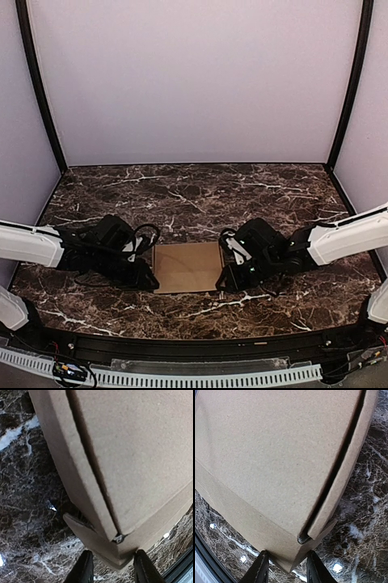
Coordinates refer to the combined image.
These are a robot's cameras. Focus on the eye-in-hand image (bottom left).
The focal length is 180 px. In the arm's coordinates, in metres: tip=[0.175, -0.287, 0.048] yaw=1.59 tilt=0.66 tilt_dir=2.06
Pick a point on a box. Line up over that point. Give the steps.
Box: pixel (157, 429)
Spot straight below the gripper: (116, 557)
Error right in the picture ≈ 0.010 m
Error up in the picture ≈ 0.072 m
Picture right, in the arm's axes = (cos(yaw), sin(yaw)) = (cos(1.59), sin(1.59)) = (-0.019, 1.000)
Picture up, in the arm's axes = (-sin(yaw), cos(yaw)) = (-1.000, -0.019)
Move = error right * picture right + error up * picture up = 0.010 * (-0.019, 1.000) + 0.072 * (-1.000, -0.019) = (-0.072, 0.009) m
New position = tip + move = (0.175, -0.287) + (-0.072, 0.009) = (0.103, -0.278) m
Length of the move = sqrt((-0.072)^2 + 0.009^2) = 0.073 m
Lined up before the move (within 0.02 m)? 0.073 >= 0.02, so no
